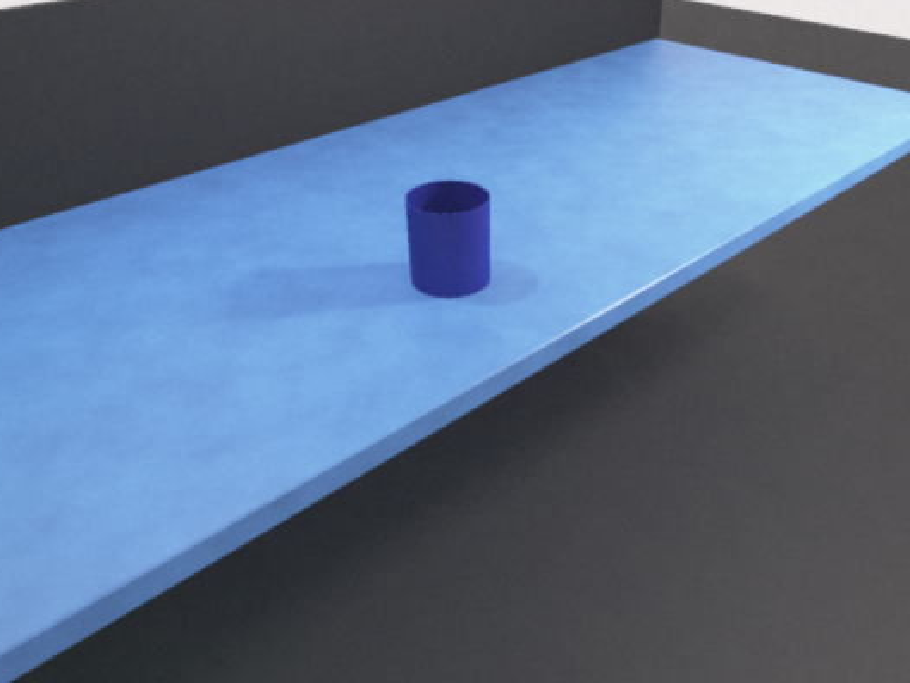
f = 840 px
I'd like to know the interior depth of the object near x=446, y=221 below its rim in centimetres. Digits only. 10
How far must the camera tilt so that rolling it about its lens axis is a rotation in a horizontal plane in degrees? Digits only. 57
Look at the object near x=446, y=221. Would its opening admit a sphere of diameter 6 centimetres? yes
